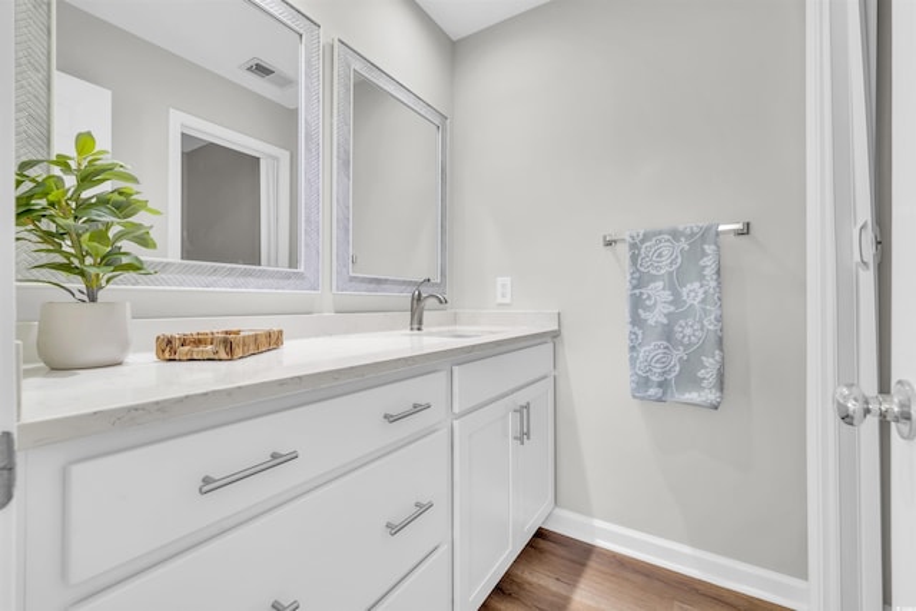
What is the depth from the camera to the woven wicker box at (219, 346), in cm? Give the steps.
Edges: (155, 349), (283, 342)
True span across the line of sight ≈ 26.8 cm
Span in pixels = √((283 - 155)² + (349 - 342)²) = 128 px
Focal length ≈ 410 px
Depth = focal length × true span / span in pixels = 410 × 26.8 / 128 = 85.8 cm
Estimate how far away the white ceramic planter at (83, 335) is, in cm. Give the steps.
Edges: (37, 335), (130, 335)
True span across the line of sight ≈ 17.1 cm
Span in pixels = 130 - 37 = 93 px
Depth = focal length × true span / span in pixels = 410 × 17.1 / 93 = 75.4 cm
